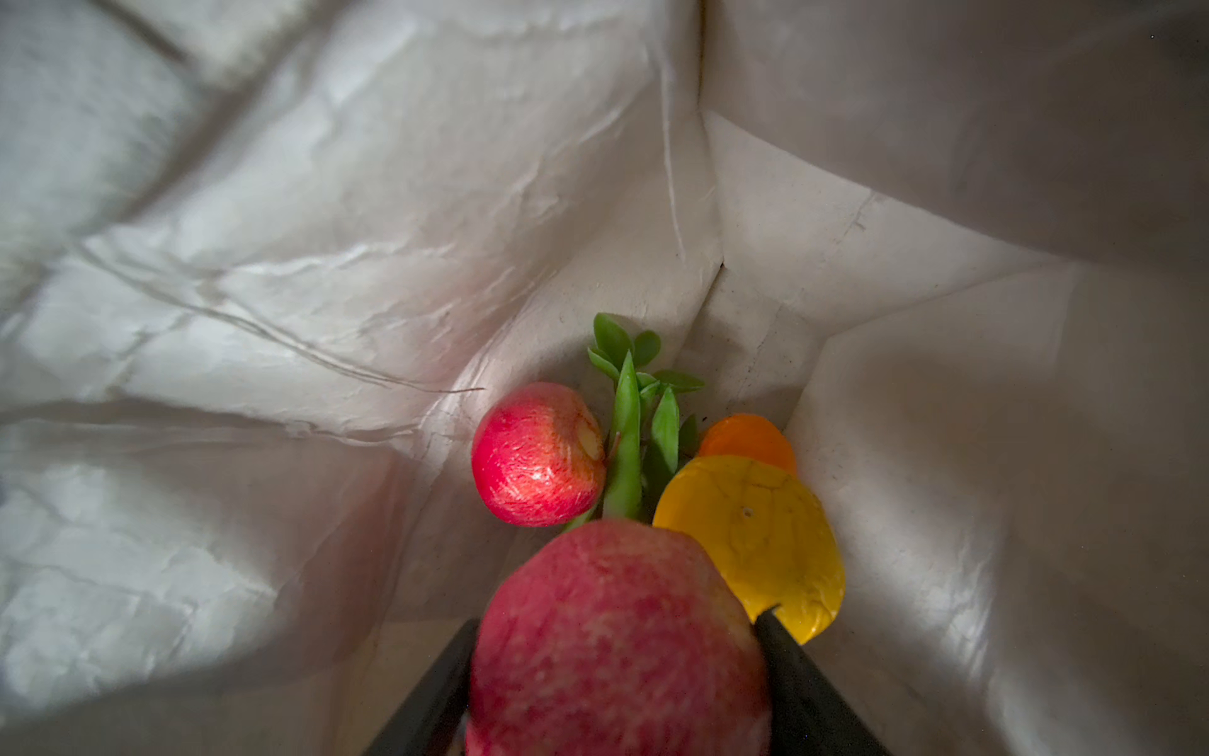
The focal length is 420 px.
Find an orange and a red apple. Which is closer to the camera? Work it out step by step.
Orange: pixel (749, 436), depth ~ 19.8 cm
Red apple: pixel (619, 659), depth ~ 6.3 cm
Depths: 6.3 < 19.8
Closer to the camera: red apple
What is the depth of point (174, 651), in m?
0.122
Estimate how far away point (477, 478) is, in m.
0.156
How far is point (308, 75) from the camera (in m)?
0.051
